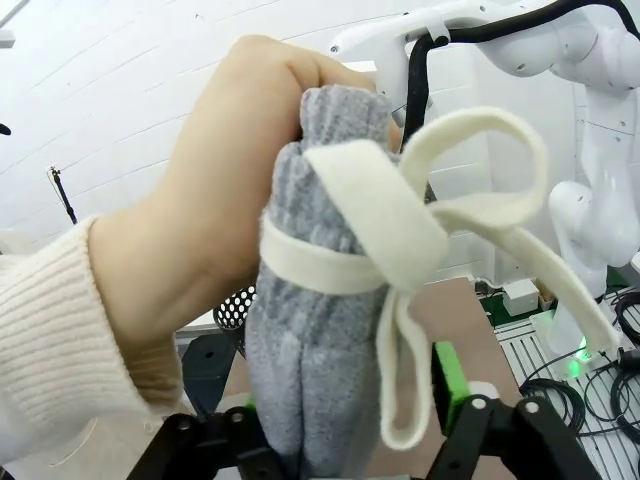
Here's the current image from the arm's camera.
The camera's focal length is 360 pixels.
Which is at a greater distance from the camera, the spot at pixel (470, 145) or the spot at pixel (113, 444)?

the spot at pixel (470, 145)

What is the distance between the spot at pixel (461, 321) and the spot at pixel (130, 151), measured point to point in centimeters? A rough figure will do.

171 cm

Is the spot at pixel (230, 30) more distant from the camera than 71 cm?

yes

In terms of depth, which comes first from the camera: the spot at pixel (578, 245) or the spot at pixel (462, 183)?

the spot at pixel (578, 245)

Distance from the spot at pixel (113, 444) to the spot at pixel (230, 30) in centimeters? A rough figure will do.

158 cm

